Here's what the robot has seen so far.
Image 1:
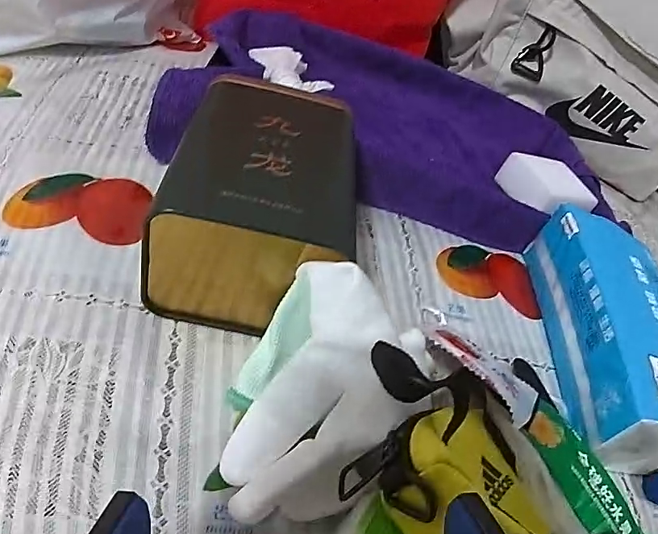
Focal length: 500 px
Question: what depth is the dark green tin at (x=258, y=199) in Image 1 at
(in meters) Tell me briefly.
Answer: Somewhere near 0.183 m.

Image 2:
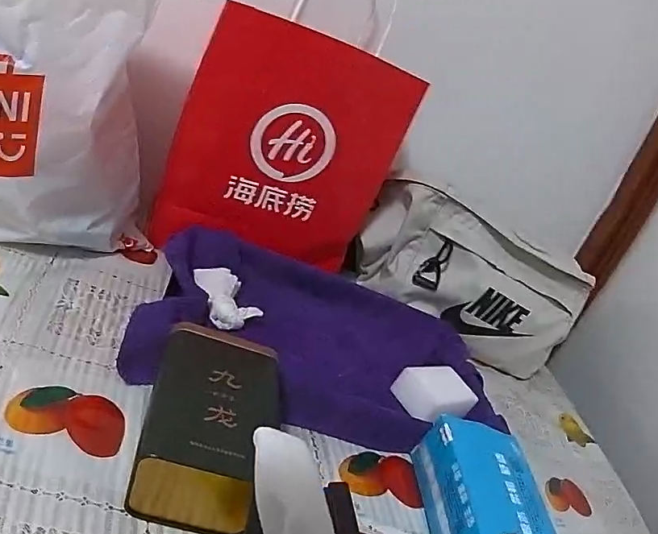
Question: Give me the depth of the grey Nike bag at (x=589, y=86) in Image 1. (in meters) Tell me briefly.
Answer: Around 0.439 m.

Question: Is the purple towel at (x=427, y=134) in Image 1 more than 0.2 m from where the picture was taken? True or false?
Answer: true

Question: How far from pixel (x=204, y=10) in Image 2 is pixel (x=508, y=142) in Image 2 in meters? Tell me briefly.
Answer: Approximately 0.461 m.

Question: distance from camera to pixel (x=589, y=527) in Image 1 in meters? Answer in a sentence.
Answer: It's about 0.167 m away.

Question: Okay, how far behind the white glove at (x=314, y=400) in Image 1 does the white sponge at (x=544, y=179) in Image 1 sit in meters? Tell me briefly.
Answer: 0.184 m.

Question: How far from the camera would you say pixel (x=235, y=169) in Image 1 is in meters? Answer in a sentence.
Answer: It's roughly 0.192 m from the lens.

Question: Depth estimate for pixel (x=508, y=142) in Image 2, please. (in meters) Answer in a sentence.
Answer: It's roughly 0.704 m from the lens.

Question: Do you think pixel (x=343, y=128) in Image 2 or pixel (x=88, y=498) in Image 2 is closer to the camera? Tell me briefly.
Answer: Going with pixel (x=88, y=498) in Image 2.

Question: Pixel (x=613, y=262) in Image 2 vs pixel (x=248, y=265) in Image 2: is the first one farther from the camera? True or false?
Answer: true

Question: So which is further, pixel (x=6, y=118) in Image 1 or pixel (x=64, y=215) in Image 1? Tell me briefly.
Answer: pixel (x=6, y=118) in Image 1

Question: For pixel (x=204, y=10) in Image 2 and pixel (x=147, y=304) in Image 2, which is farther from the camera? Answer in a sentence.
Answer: It would be pixel (x=204, y=10) in Image 2.

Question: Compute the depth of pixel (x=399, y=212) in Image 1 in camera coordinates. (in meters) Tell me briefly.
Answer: Roughly 0.311 m from the viewpoint.

